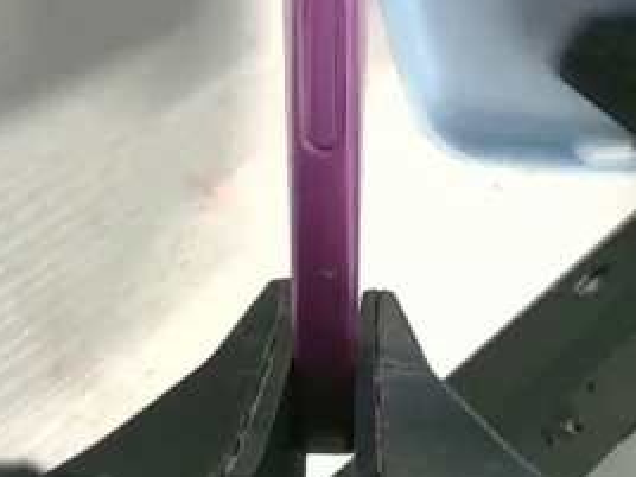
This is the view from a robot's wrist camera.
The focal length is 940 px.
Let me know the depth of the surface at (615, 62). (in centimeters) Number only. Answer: 15.0
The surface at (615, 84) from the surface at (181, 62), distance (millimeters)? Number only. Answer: 91
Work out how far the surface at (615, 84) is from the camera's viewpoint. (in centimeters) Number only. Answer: 15.2
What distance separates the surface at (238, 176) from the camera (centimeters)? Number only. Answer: 22.2
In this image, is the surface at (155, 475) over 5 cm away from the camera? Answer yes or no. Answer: Yes.
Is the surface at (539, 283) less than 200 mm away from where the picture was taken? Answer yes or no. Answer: No.
